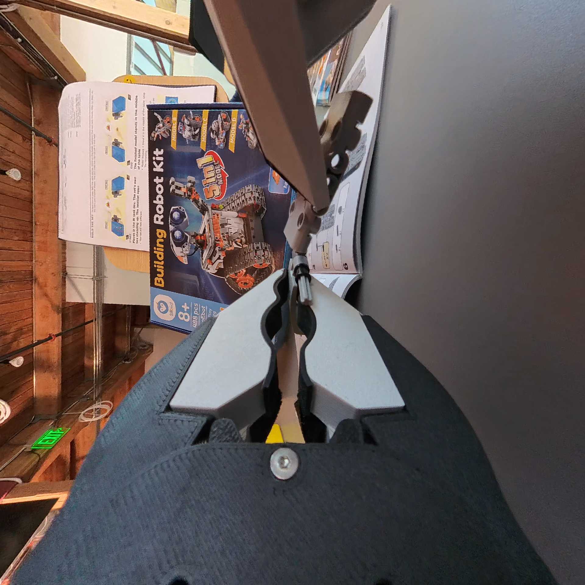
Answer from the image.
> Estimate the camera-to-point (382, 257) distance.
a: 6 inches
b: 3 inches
a: 6 inches
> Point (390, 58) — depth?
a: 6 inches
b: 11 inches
a: 6 inches
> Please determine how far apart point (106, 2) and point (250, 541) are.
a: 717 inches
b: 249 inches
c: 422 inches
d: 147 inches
d: 147 inches
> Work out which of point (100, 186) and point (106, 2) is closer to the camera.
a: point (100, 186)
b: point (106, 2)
a: point (100, 186)
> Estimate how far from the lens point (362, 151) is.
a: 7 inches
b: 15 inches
a: 7 inches
